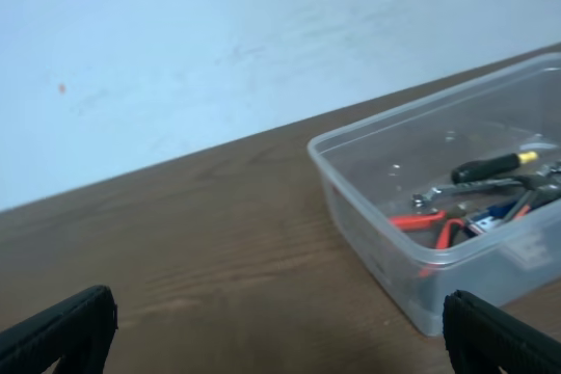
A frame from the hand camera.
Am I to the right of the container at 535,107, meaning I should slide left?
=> No
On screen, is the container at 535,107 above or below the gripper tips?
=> Above
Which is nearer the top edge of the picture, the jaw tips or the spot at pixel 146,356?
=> The jaw tips
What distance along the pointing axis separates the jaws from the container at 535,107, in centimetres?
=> 33.0 cm
